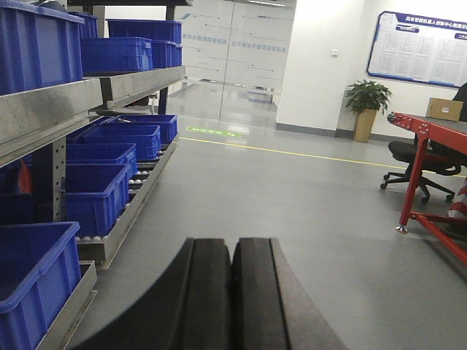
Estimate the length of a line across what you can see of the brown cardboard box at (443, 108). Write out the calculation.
Real span: about 22.7 cm
Edges: (428, 106), (459, 111)
Apparent span = sqrt((459 - 428)^2 + (111 - 106)^2) = 31 px
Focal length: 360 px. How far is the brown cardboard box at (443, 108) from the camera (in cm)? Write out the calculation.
Depth = focal length * real span / apparent span = 360 * 22.7 / 31 = 263.6 cm
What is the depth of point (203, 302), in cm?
8.4
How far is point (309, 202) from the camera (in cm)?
275.4
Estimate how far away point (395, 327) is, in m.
1.515
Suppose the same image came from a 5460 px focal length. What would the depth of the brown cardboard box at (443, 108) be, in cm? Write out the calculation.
Depth = focal length * real span / apparent span = 5460 * 22.7 / 31 = 3998.1 cm
